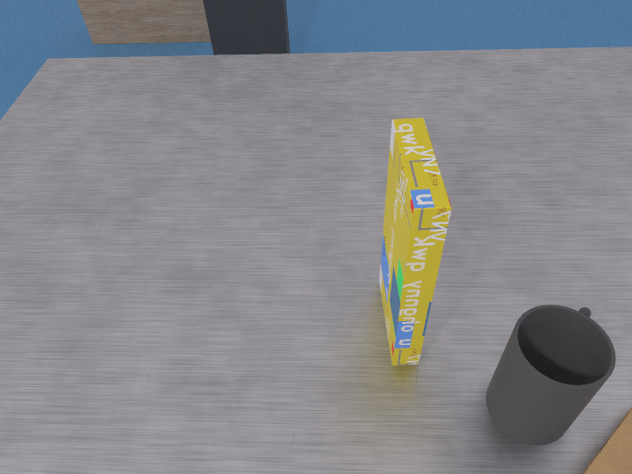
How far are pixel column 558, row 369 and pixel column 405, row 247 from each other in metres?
0.21
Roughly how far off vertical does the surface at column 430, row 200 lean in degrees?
90
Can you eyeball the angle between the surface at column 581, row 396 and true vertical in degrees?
0
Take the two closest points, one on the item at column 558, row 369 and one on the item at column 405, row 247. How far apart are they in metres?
0.07
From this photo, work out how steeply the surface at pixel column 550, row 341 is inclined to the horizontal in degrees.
90
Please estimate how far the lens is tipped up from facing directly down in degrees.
43
